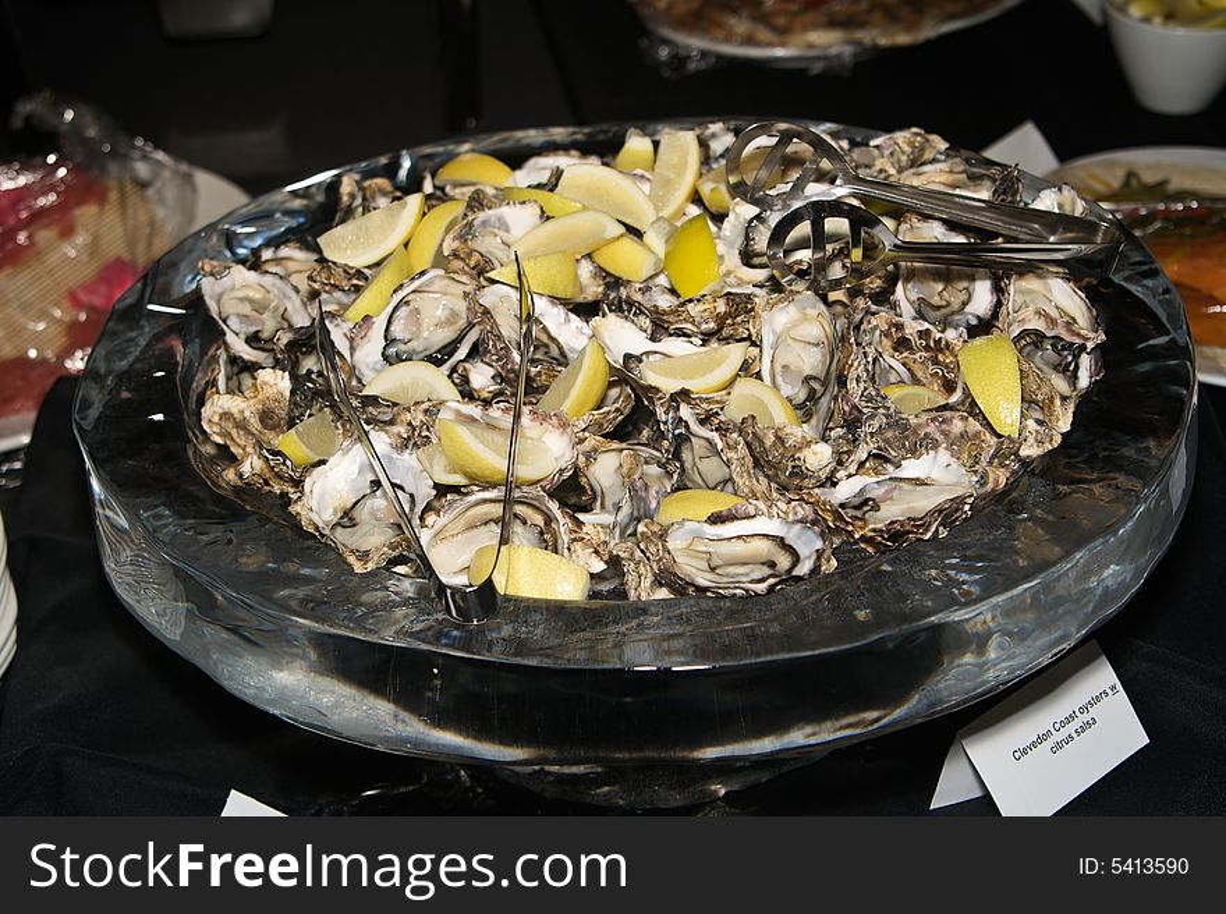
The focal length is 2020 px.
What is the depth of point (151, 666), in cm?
124.8
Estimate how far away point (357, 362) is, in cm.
108.4
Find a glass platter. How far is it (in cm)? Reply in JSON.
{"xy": [617, 656], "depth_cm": 91.1}
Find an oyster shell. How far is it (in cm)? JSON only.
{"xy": [730, 555], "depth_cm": 95.3}
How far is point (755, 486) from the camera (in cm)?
99.5
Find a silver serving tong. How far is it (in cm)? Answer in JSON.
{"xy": [889, 191], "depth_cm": 108.6}
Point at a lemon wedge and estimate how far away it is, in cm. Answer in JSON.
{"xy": [530, 573], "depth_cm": 95.3}
